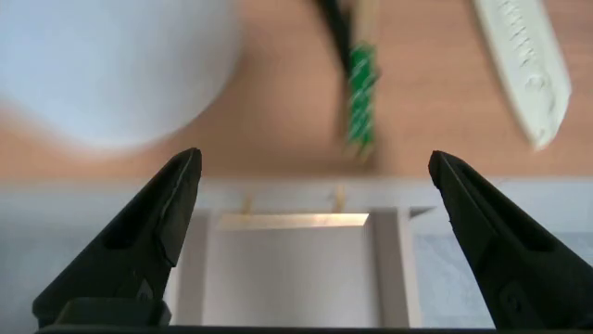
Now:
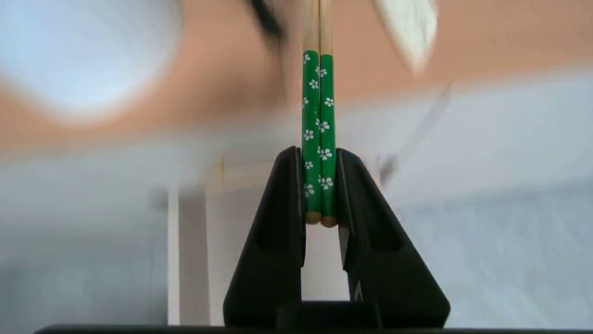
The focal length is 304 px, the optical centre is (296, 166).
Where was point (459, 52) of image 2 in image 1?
[569, 123]
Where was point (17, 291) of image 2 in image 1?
out of view
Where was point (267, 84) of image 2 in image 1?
[334, 134]
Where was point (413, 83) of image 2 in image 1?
[515, 157]
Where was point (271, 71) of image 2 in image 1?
[339, 117]
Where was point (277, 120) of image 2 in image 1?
[345, 185]
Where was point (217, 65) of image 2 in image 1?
[272, 99]
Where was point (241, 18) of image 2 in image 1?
[306, 40]
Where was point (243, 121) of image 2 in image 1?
[301, 181]
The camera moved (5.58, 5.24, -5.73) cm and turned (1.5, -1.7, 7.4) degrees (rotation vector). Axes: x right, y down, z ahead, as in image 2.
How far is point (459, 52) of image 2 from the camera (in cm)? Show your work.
In image 1: (569, 123)
Lens distortion: small
Corrected for the turn = (569, 123) rotated by (-1.5, 1.7, -7.4) degrees = (577, 94)
Parallax in x = 577 − 459 = 118 px
Pixels from centre = 577 − 296 = 281 px
Depth = (focal length × move right − pixels from centre × move ahead) / parallax = (304 × 5.58 − 281 × (-5.73)) / 118 = (1696.32 − (-1610.13)) / 118 = 3306.45 / 118 = 28.0 cm
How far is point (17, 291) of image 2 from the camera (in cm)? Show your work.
In image 1: out of view, so can't triangulate
Depth by eye ≈ 94.8 cm
